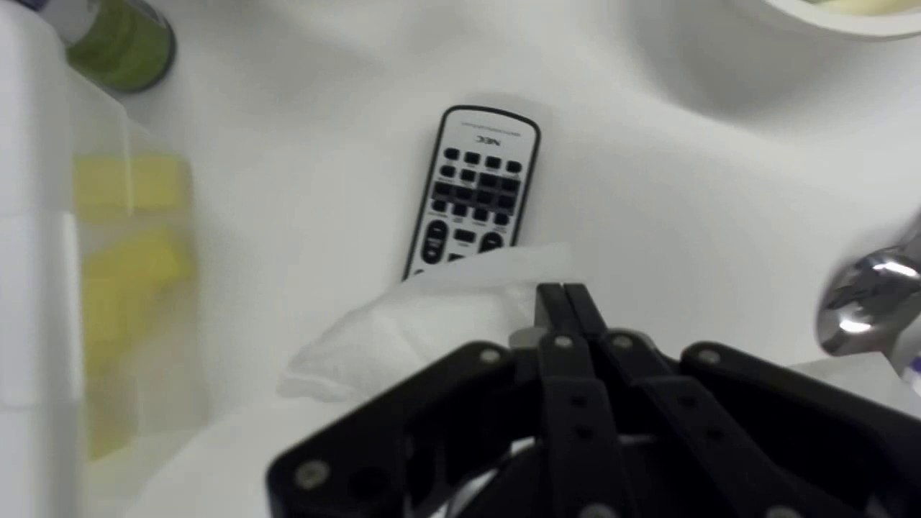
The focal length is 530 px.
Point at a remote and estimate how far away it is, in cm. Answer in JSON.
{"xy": [481, 170], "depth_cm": 25.9}
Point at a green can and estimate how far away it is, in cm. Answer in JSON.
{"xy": [116, 31], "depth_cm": 25.0}
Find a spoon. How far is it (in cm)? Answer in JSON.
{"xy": [871, 303], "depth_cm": 26.5}
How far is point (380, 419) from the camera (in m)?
0.10
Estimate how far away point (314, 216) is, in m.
0.28
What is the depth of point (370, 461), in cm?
8.9
